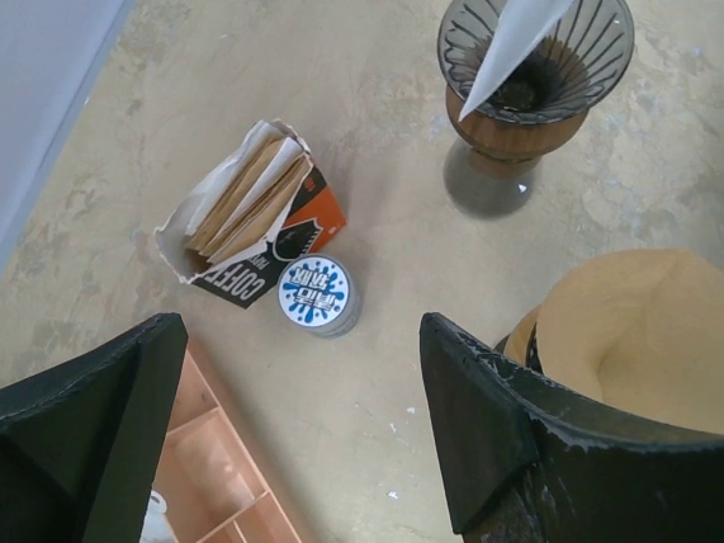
The blue-and-white can at 320,298 — depth? In inches, please. Just the number.
16.0
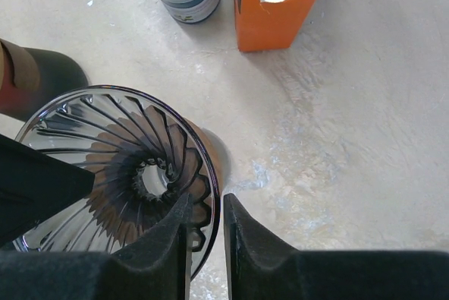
The torn filter pack at 272,9 — depth? In inches, please. Just the number.
8.4
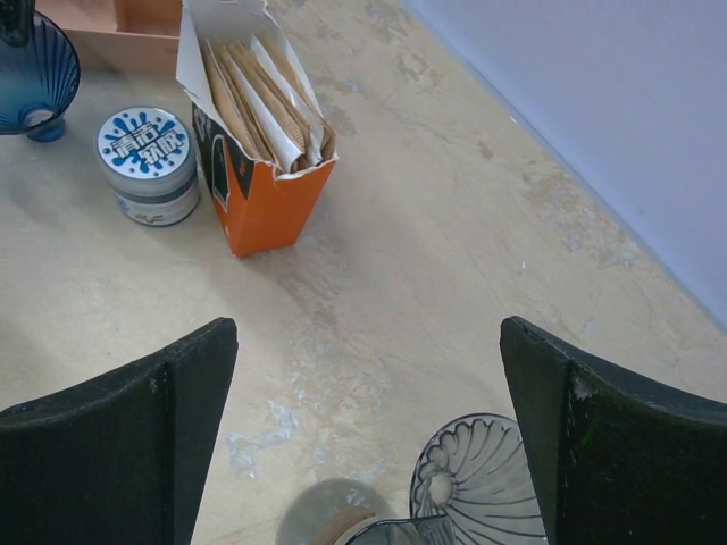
The small blue-white can at 144,148 — depth? In inches, please. Just the number.
12.1
